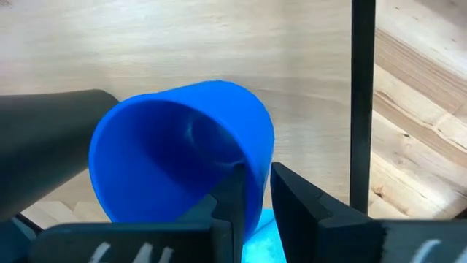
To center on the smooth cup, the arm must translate left.
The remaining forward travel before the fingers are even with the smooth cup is 5 cm.
